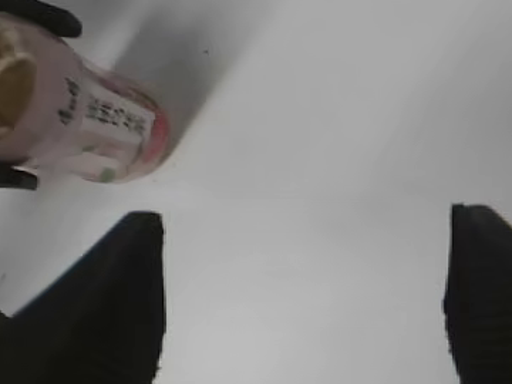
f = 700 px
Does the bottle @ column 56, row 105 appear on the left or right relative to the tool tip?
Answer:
left
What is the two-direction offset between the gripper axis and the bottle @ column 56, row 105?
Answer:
left 98 mm, then down 40 mm
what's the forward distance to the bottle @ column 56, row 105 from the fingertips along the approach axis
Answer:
163 mm
